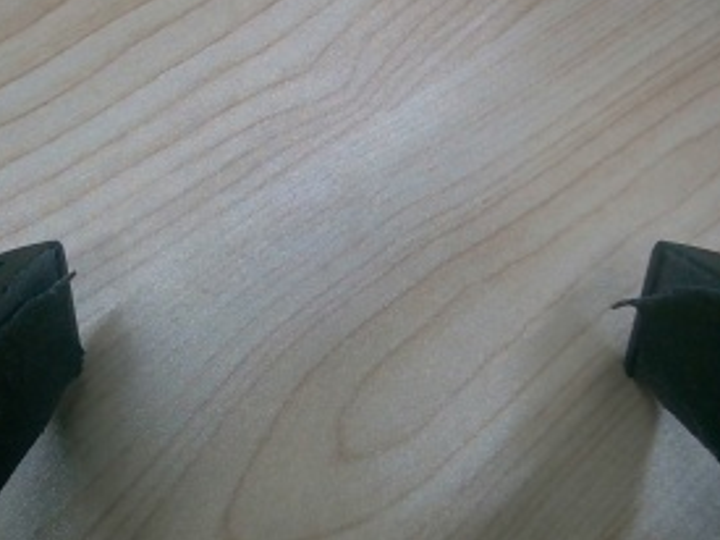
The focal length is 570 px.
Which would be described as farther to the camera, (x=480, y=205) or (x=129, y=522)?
(x=480, y=205)

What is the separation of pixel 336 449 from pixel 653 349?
49 millimetres

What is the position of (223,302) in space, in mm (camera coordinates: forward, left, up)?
(99, 24, -6)

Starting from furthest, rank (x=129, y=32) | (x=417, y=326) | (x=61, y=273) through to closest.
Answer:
1. (x=129, y=32)
2. (x=417, y=326)
3. (x=61, y=273)

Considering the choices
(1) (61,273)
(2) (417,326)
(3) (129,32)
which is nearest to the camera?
(1) (61,273)

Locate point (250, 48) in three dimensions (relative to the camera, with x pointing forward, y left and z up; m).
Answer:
(0.122, 0.024, 0.048)

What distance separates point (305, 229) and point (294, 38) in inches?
1.86

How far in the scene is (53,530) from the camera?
0.082 m

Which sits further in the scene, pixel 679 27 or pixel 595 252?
pixel 679 27

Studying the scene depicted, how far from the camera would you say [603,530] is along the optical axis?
0.091 metres

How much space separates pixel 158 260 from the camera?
10.1 cm

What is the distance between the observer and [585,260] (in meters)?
0.109

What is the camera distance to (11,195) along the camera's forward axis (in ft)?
0.339

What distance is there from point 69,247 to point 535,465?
8.9cm

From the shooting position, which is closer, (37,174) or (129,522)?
(129,522)

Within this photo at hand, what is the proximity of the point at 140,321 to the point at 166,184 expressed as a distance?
28mm

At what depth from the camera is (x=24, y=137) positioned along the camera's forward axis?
109 millimetres

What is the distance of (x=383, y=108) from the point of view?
0.119 metres

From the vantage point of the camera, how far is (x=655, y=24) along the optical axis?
134mm

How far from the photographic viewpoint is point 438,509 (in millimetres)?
89

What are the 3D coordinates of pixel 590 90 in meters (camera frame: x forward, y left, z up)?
(0.125, -0.048, 0.038)

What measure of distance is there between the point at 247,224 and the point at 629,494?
7.8cm

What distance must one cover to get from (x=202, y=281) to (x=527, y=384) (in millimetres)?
59
